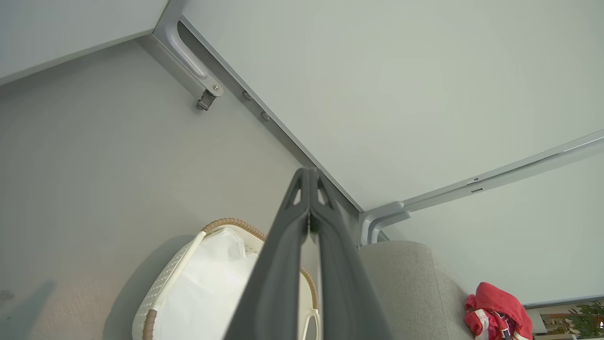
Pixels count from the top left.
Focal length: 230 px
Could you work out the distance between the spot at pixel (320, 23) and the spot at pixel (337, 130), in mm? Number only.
311
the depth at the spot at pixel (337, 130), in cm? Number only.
75.0
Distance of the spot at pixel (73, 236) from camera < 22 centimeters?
no
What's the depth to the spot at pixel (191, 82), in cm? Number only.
65.3
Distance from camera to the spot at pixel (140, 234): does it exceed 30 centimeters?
yes
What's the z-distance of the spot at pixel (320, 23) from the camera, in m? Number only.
0.567
